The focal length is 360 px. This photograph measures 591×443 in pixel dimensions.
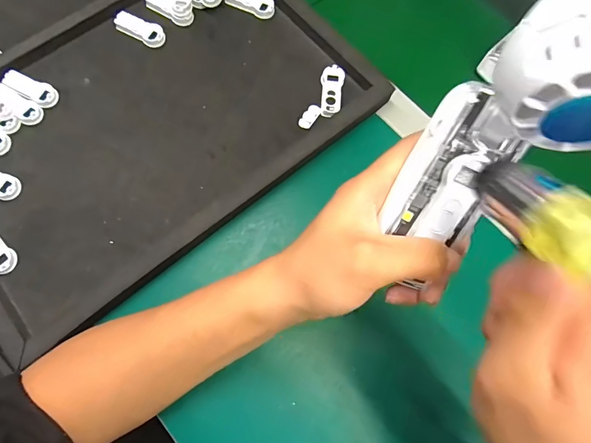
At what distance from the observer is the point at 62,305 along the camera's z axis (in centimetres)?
28.5

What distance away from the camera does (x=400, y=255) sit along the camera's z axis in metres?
0.189

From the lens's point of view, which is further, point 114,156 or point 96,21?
point 96,21

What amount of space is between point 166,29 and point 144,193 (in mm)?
188

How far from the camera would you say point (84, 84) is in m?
0.364

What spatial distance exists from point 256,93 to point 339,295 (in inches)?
10.40

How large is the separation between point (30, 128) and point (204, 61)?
0.622 feet

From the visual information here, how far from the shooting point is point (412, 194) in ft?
0.666

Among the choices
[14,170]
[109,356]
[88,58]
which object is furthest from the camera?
[88,58]

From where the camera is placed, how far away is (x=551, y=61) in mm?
145

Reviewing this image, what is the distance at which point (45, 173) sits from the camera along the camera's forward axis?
1.092ft

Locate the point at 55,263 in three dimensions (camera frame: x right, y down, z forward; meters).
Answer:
(-0.215, 0.038, 0.302)

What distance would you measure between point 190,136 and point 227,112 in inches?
1.82

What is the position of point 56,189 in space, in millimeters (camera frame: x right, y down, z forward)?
(-229, -30, 327)

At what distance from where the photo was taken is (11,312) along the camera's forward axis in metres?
0.278

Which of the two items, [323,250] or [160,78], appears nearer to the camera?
[323,250]

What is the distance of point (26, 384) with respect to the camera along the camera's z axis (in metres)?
0.227

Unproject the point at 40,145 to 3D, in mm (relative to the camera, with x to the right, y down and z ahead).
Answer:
(-253, -75, 340)

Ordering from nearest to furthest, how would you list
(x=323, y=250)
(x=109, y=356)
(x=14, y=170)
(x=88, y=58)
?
1. (x=323, y=250)
2. (x=109, y=356)
3. (x=14, y=170)
4. (x=88, y=58)

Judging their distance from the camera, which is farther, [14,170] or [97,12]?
[97,12]

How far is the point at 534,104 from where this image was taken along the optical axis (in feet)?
0.507

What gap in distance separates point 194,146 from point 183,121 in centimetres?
3.0

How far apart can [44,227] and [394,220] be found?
305 mm
